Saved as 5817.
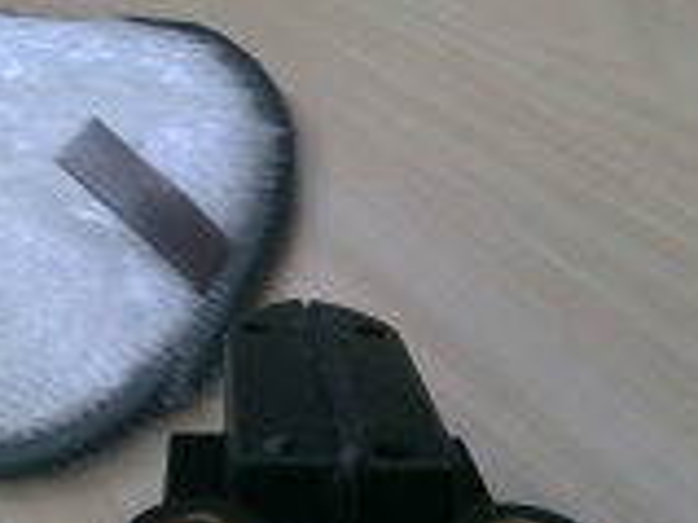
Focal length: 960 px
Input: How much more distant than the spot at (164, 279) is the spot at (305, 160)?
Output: 2.9 cm
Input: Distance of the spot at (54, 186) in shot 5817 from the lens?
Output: 16.7 cm
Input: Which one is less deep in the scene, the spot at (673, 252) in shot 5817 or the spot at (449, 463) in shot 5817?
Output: the spot at (449, 463) in shot 5817
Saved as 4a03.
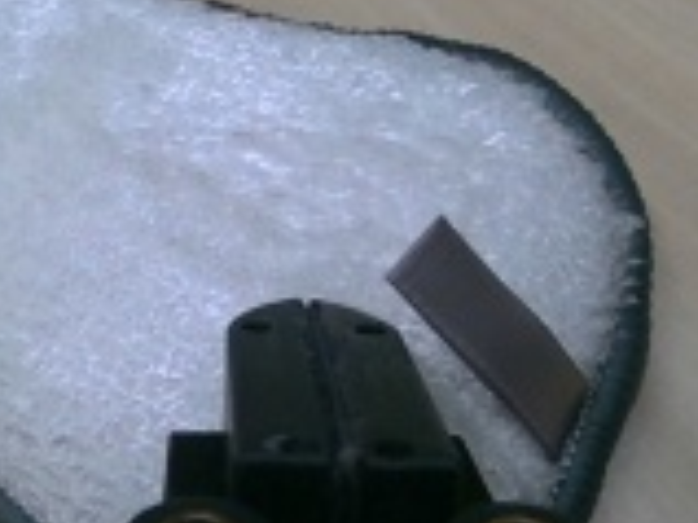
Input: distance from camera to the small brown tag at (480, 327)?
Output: 11.1 cm
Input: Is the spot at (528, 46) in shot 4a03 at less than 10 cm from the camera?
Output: no
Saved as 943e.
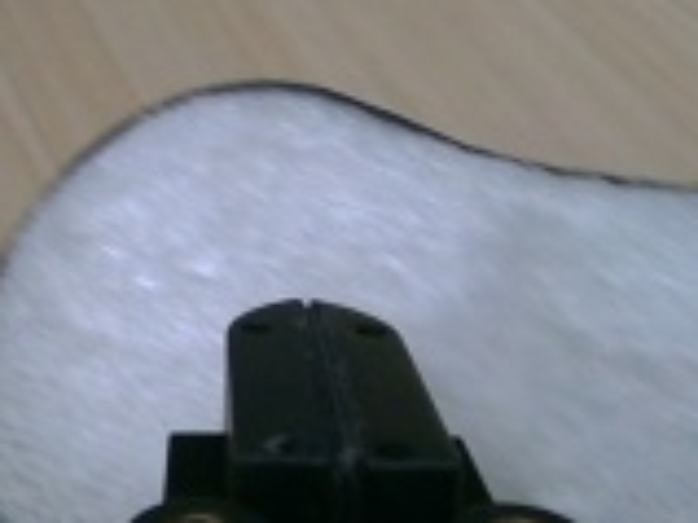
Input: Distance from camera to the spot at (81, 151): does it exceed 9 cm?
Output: yes
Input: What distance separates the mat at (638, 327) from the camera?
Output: 16.1 cm
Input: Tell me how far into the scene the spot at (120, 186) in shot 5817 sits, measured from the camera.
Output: 16.6 cm
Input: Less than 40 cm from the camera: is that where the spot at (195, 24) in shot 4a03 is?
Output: yes
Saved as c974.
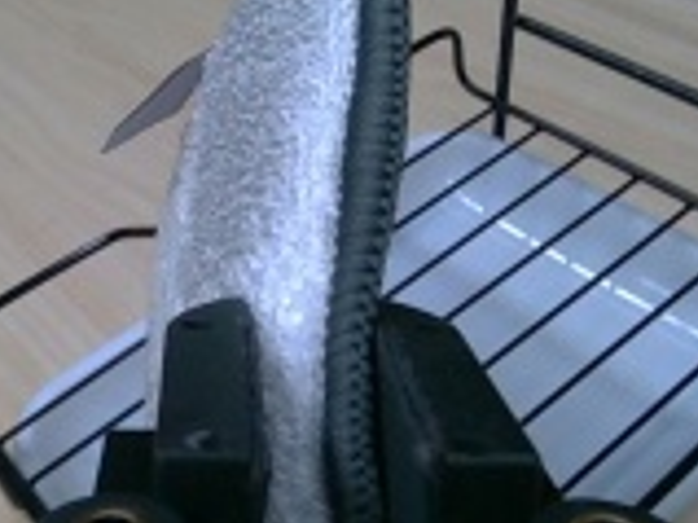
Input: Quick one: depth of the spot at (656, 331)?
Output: 27.9 cm
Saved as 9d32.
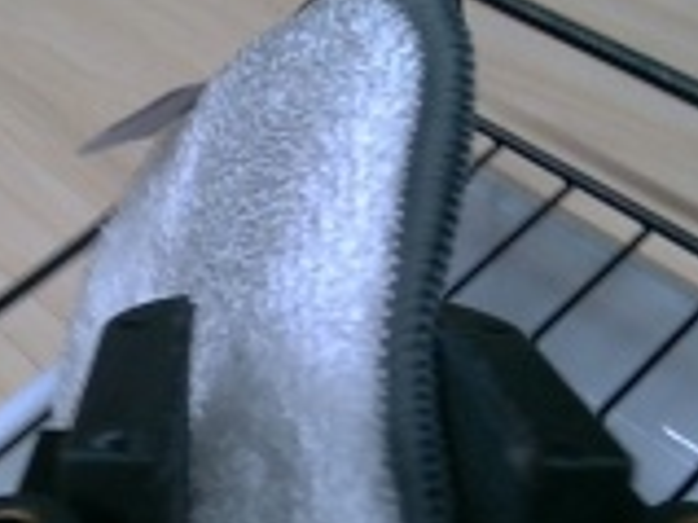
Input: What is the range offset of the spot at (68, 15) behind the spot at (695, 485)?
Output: 12.2 cm
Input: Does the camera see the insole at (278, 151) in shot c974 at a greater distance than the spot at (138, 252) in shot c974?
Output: no
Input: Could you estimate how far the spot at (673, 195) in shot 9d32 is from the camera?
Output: 24.3 cm
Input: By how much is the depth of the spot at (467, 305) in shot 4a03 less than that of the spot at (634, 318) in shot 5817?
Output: 4.9 cm
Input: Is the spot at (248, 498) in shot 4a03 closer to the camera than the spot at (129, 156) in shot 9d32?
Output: yes
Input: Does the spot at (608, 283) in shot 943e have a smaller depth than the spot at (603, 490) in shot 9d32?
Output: no
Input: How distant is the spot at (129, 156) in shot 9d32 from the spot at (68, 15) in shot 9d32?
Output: 6.8 cm
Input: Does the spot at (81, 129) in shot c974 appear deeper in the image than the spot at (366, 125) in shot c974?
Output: yes
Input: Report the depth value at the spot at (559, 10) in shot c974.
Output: 41.8 cm
